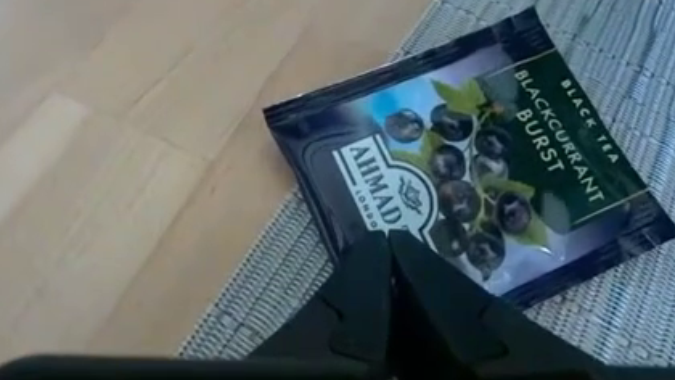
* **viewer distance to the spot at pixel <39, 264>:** 100 mm
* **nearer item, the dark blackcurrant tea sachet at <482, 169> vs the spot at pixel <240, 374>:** The spot at pixel <240, 374>
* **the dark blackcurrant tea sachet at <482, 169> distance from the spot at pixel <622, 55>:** 63 mm
